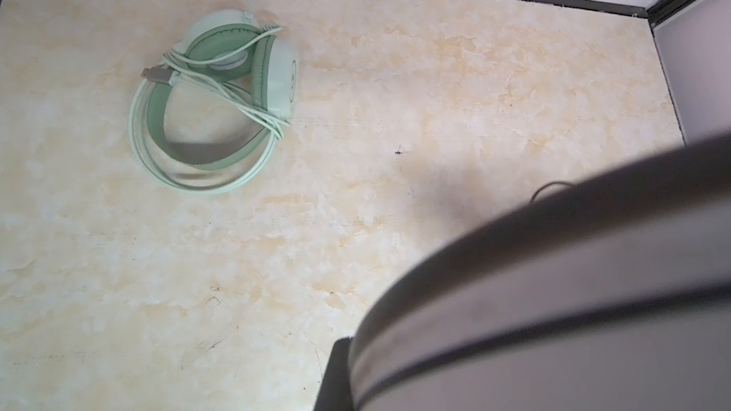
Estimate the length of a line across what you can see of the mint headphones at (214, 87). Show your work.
Physical size ~ 16.1 cm
Opposite edges: (158, 65), (288, 117)
Apparent size = sqrt((288 - 158)**2 + (117 - 65)**2) = 140 px
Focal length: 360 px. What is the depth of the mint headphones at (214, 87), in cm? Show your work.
Depth = focal length * physical size / apparent size = 360 * 16.1 / 140 = 41.4 cm
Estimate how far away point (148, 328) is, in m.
0.410
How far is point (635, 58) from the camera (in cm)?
70.9
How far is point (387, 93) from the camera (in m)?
0.564
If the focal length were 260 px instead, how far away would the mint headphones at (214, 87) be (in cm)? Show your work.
Depth = focal length * physical size / apparent size = 260 * 16.1 / 140 = 29.9 cm
